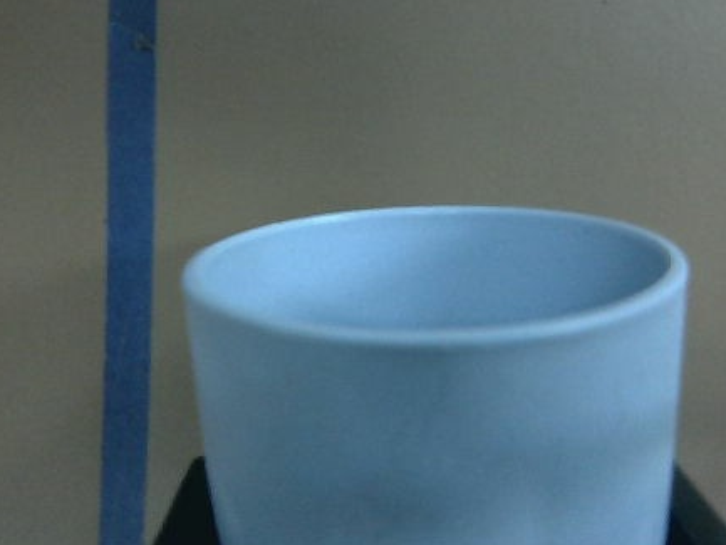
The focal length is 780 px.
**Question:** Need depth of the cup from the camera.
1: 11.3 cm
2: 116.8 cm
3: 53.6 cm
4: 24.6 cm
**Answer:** 1: 11.3 cm

